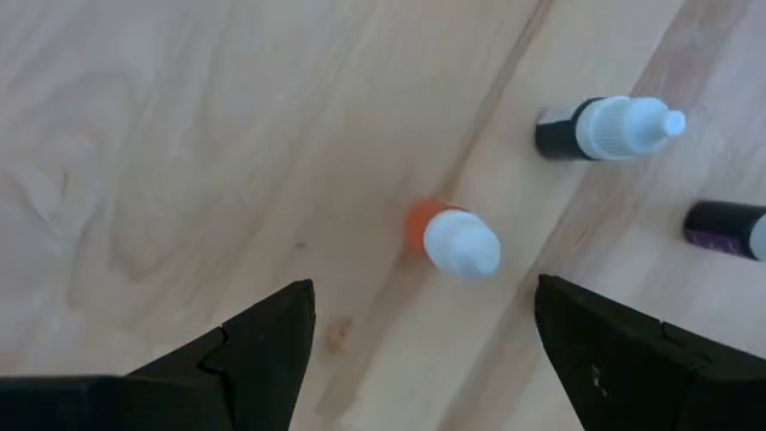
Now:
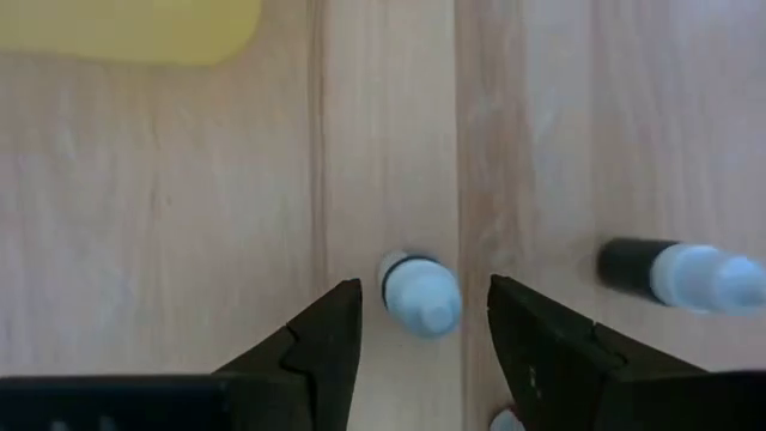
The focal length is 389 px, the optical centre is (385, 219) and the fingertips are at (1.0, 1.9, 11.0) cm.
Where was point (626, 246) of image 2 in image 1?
[715, 208]
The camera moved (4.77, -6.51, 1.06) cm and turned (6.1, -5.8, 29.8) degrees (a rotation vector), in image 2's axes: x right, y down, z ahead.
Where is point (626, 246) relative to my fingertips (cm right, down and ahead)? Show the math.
In image 1: (715, 208)
Lens distortion: small
With the camera's turn undone = (715, 208) rotated by (-6.1, 5.8, -29.8) degrees = (735, 64)
Parallax in y = 64 − 246 = -182 px
Pixels from centre = 64 − 219 = -155 px
Depth = (focal length × move down − pixels from centre × move ahead) ÷ parallax = (389 × (-6.51) − (-155) × 1.06) ÷ (-182) = (-2532.39 − (-164.3)) ÷ (-182) = -2368.09 ÷ (-182) = 13.0 cm
Right of the camera = (x − centre x) × depth ÷ focal length = (626 − 385) × 13.0 ÷ 389 = 8.1 cm
Down from the camera = (y − centre y) × depth ÷ focal length = (246 − 219) × 13.0 ÷ 389 = 0.9 cm
From the fingertips = (right, down, depth) − fingertips = (8.1, 0.9, 13.0) − (1.0, 1.9, 11.0) = (7.1, -1.0, 2.0) cm
Between the fingers? no
